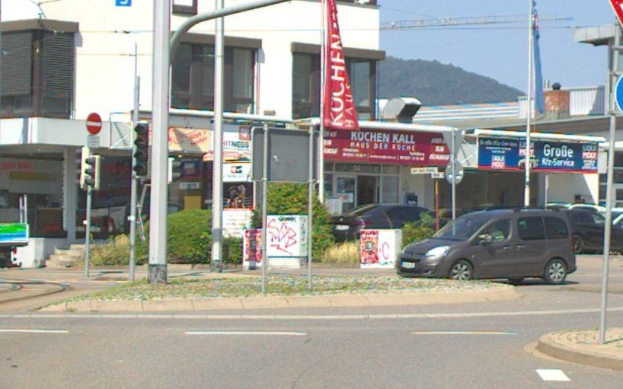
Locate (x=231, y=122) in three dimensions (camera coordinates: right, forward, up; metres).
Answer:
(-2.38, 77.59, 2.11)

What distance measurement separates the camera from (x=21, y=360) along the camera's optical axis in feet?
84.8

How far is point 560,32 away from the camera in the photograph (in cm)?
7051

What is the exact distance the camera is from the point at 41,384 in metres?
22.7

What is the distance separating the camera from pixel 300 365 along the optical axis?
26.3 metres

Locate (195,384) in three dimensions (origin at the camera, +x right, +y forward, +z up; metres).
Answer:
(-1.04, 23.27, -1.68)

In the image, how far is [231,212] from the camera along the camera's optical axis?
72896 mm

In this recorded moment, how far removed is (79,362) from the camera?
25847 mm

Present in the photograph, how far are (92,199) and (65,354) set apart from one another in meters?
50.6

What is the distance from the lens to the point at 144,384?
22982 millimetres

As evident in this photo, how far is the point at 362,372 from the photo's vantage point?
992 inches

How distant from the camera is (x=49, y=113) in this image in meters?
75.1

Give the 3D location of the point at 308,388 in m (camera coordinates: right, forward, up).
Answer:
(-0.02, 22.99, -1.70)

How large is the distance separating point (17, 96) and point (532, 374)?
48.6m
